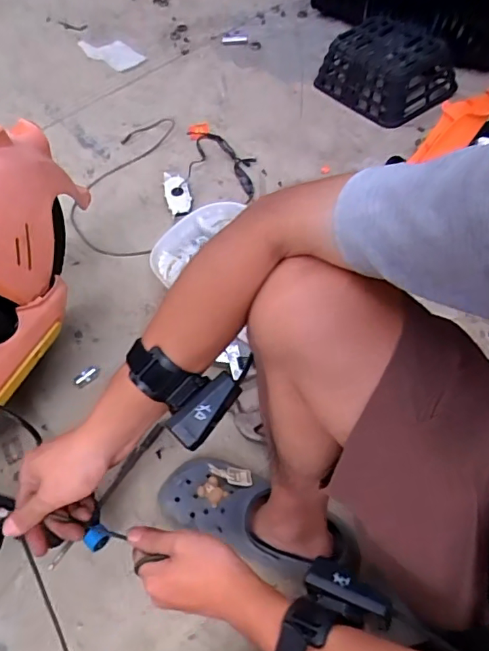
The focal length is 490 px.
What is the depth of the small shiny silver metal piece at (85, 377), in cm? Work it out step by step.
Edge pixels: (75, 385), (98, 367)
Physical size ≈ 5.1 cm
Size in pixels = √((98 - 75)² + (385 - 367)²) = 29 px
Distance = focal length · physical size / size in pixels = 490 · 5.1 / 29 = 86.2 cm
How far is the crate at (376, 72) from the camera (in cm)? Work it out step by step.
Edge pixels: (337, 36), (444, 101)
Physical size ≈ 33.6 cm
Size in pixels = √((444 - 337)² + (101 - 36)²) = 125 px
Distance = focal length · physical size / size in pixels = 490 · 33.6 / 125 = 131.7 cm
